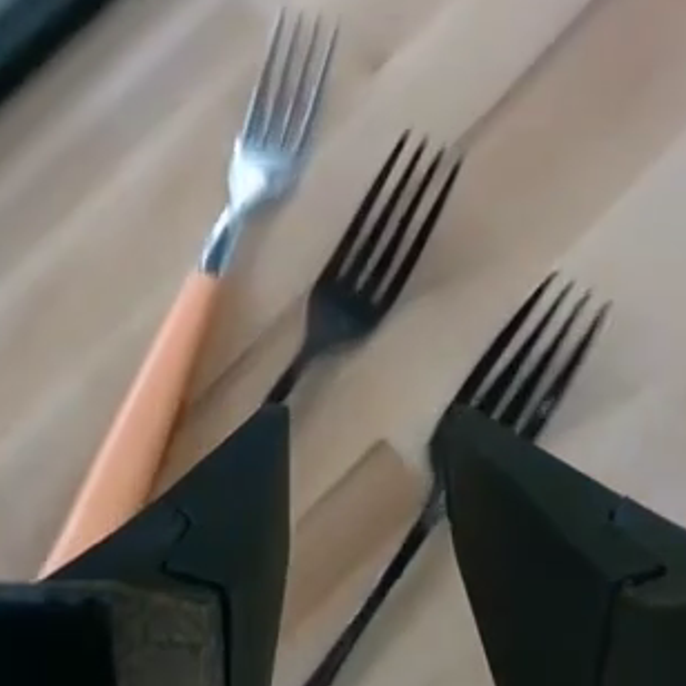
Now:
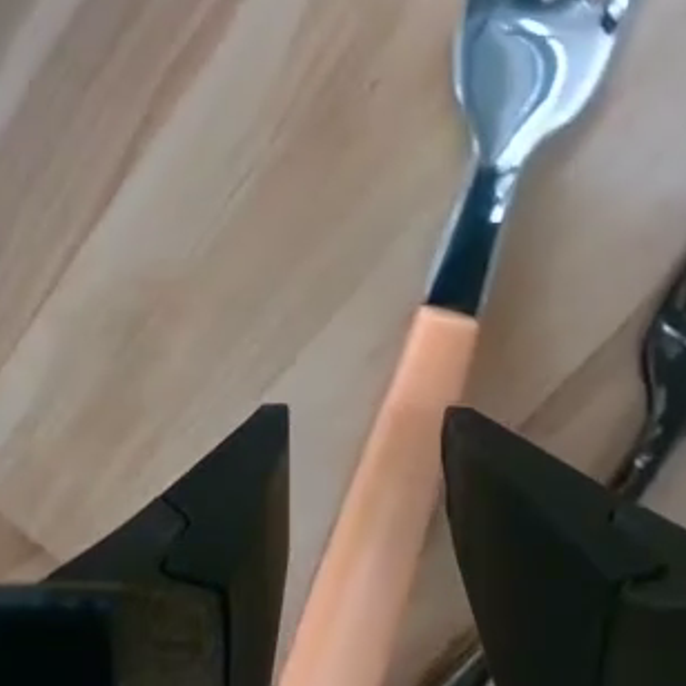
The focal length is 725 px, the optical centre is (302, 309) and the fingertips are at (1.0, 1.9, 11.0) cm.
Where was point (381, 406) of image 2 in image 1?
[162, 326]
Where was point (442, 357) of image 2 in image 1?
[199, 299]
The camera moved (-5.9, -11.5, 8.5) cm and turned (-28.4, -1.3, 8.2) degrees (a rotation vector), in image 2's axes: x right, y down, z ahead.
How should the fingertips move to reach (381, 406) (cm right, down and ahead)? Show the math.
In image 1: (162, 326)
Lens distortion: small
Without the rotation = (162, 326) rotated by (28.4, 1.3, -8.2) degrees = (141, -37)
Disparity in y = -37 - 406 = -443 px
Pixels from centre = -37 - 309 = -346 px
Depth = (focal length * move down - pixels from centre * move ahead) / disparity = (725 * (-11.5) - (-346) * 8.5) / (-443) = (-8337.5 - (-2941)) / (-443) = -5396.5 / (-443) = 12.2 cm
Right of the camera = (x - centre x) * depth / focal length = (381 - 302) * 12.2 / 725 = 1.3 cm
Down from the camera = (y - centre y) * depth / focal length = (406 - 309) * 12.2 / 725 = 1.6 cm
Offset = (right, down, depth) - fingertips = (1.3, 1.6, 12.2) - (1.0, 1.9, 11.0) = (0.3, -0.3, 1.2) cm
Between the fingers? maybe
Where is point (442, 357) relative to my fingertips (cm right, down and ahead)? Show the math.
In image 1: (199, 299)
Lens distortion: small
Without the rotation = (199, 299) rotated by (28.4, 1.3, -8.2) degrees = (174, -77)
Disparity in y = -77 - 357 = -434 px
Pixels from centre = -77 - 309 = -386 px
Depth = (focal length * move down - pixels from centre * move ahead) / disparity = (725 * (-11.5) - (-386) * 8.5) / (-434) = (-8337.5 - (-3281)) / (-434) = -5056.5 / (-434) = 11.7 cm
Right of the camera = (x - centre x) * depth / focal length = (442 - 302) * 11.7 / 725 = 2.3 cm
Down from the camera = (y - centre y) * depth / focal length = (357 - 309) * 11.7 / 725 = 0.8 cm
Offset = (right, down, depth) - fingertips = (2.3, 0.8, 11.7) - (1.0, 1.9, 11.0) = (1.3, -1.1, 0.7) cm
Between the fingers? maybe
